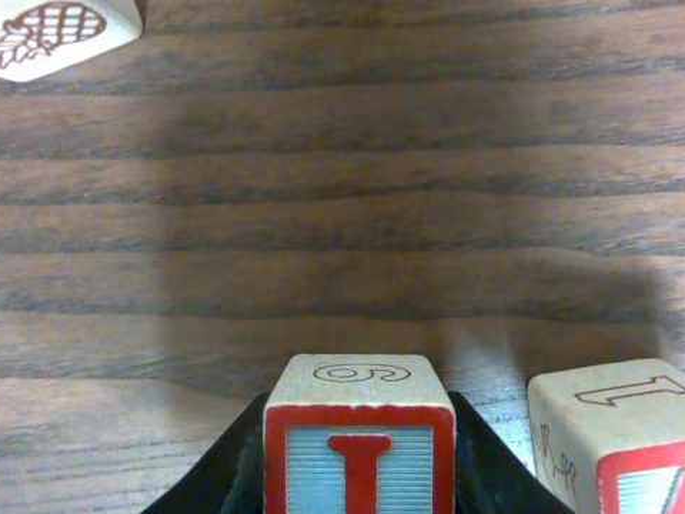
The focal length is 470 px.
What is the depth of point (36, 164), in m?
0.095
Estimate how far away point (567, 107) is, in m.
0.092
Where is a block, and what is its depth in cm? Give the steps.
Pixel: (357, 409)
Edge pixels: (264, 434), (454, 434)
Apparent size = 454 - 264 = 190 px
Actual size ≈ 3.0 cm
Distance from the camera = focal length * actual size / apparent size = 470 * 3.0 / 190 = 7.4 cm
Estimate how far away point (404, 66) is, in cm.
9.1
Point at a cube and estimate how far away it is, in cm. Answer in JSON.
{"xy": [14, 40], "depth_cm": 7.6}
